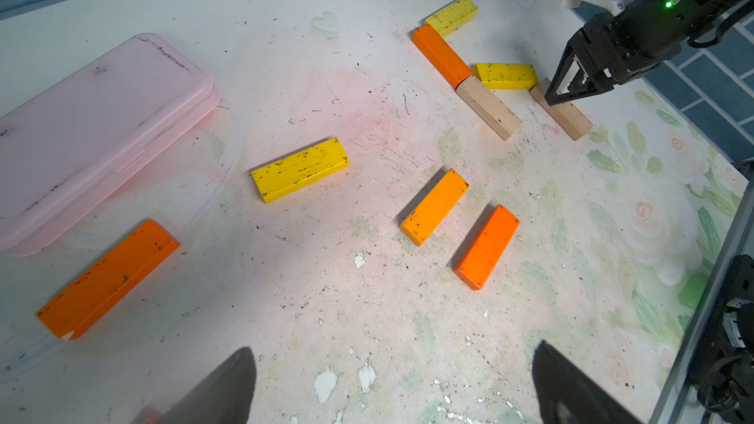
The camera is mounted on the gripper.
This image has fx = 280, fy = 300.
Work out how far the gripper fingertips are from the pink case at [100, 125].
0.299 m

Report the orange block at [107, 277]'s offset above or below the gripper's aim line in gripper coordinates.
0.066 m down

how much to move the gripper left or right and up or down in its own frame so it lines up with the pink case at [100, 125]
0.244 m left, then 0.026 m up

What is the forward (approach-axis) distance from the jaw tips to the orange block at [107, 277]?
0.102 m

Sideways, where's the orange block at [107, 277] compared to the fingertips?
0.220 m left

